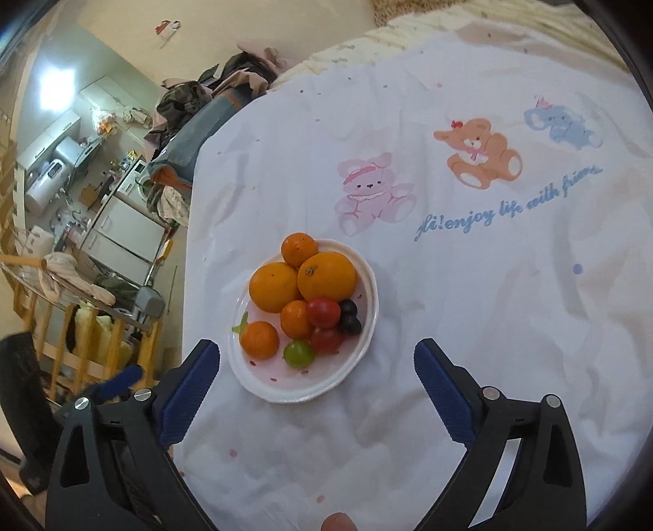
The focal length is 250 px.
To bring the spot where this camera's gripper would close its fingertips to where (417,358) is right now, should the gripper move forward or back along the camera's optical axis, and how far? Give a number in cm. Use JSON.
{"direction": "back", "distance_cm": 2.4}

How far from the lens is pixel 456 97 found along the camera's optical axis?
29.7cm

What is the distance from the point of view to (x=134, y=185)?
80.86 inches

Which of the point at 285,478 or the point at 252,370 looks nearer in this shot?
the point at 285,478

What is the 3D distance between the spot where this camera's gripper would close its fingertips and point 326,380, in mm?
110

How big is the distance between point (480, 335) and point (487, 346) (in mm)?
11

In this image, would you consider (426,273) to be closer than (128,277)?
Yes

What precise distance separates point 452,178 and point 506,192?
0.222 feet

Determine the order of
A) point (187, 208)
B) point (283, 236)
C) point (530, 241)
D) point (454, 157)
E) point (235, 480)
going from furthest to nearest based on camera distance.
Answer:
point (187, 208) > point (283, 236) > point (454, 157) > point (235, 480) > point (530, 241)

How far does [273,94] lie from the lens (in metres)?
0.635

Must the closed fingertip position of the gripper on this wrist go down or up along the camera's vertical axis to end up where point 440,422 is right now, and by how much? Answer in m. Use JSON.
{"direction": "down", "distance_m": 0.084}

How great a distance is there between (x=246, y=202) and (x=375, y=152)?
251 mm

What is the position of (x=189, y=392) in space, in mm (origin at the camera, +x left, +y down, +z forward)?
(48, 45, 77)

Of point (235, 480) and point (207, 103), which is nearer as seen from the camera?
point (235, 480)

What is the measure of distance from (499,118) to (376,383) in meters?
0.386

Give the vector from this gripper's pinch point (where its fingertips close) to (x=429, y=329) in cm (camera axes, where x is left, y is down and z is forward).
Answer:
(-9.6, 1.3, 6.9)

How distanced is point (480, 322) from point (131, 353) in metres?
2.002

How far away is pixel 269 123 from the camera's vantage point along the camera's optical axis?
56.7 cm

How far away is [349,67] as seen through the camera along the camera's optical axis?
0.558 meters

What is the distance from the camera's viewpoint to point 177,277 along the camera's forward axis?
174.4 cm

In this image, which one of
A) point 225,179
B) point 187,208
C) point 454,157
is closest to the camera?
point 454,157

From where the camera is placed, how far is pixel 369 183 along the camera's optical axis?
32.9 centimetres

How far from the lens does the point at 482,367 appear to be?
0.522 feet

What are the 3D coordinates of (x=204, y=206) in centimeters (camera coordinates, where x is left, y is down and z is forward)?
(22.7, -13.2, 45.8)

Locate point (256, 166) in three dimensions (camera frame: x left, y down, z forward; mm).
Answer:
(131, -228, 499)

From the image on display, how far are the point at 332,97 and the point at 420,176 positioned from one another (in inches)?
13.91

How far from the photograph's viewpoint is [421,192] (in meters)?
0.269
